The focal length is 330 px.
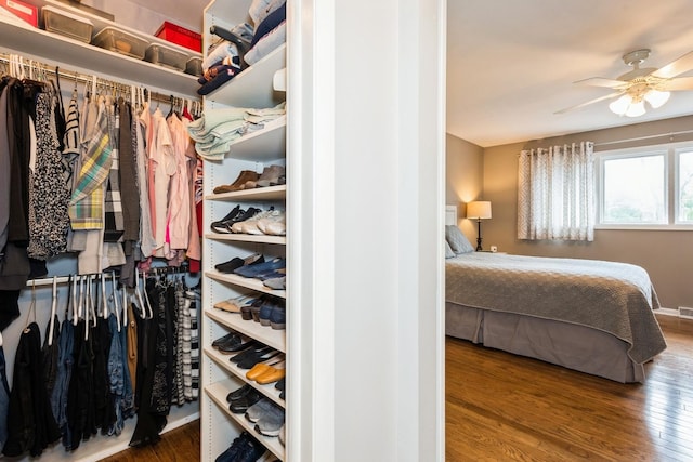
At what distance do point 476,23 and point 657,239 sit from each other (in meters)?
3.73

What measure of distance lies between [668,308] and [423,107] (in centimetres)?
483

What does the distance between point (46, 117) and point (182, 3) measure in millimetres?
968

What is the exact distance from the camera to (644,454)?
5.11 ft

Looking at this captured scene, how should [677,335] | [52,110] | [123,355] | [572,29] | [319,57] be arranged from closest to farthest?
[319,57]
[52,110]
[123,355]
[572,29]
[677,335]

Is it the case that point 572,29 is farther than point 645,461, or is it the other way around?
point 572,29

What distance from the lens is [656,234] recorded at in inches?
154

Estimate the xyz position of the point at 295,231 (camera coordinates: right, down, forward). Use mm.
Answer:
(-124, 0, 786)

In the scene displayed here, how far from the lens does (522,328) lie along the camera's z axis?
8.82 ft

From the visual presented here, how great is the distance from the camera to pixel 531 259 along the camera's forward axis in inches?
135

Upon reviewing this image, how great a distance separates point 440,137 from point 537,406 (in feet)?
6.38

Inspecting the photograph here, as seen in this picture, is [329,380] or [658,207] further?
[658,207]

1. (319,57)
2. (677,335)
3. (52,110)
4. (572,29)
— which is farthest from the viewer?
(677,335)

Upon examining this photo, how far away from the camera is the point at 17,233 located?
45.3 inches

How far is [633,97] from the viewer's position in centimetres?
250

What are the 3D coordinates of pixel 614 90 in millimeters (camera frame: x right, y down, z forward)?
(2347, -1233, 2859)

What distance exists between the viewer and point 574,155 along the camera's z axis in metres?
4.34

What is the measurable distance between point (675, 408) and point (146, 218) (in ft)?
10.1

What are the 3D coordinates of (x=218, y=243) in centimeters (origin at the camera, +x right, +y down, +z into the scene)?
(-60, 6, 152)

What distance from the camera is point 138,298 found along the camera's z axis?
5.24 feet

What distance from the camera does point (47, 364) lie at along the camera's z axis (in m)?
1.35

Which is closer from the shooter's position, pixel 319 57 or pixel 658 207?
pixel 319 57

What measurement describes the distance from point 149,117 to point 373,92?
1.21m
